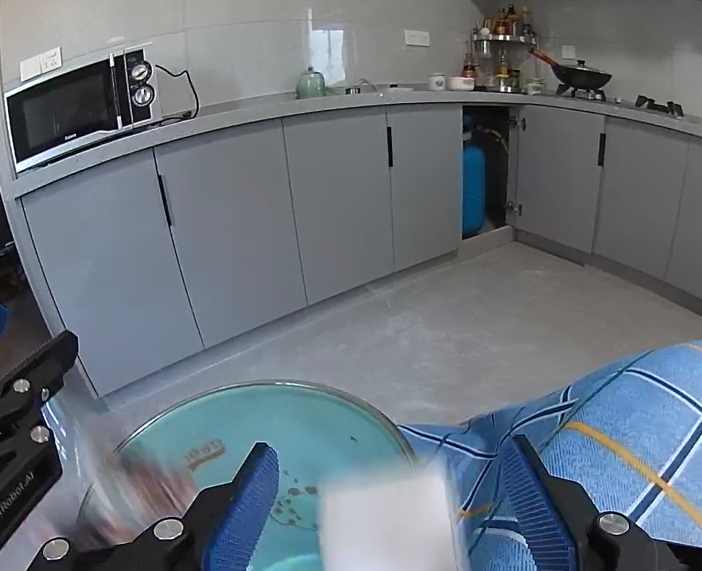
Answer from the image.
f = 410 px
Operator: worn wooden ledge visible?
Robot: no
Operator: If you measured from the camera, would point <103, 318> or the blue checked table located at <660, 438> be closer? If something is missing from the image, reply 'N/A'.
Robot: Between point <103, 318> and the blue checked table located at <660, 438>, the lens is nearest to the blue checked table located at <660, 438>.
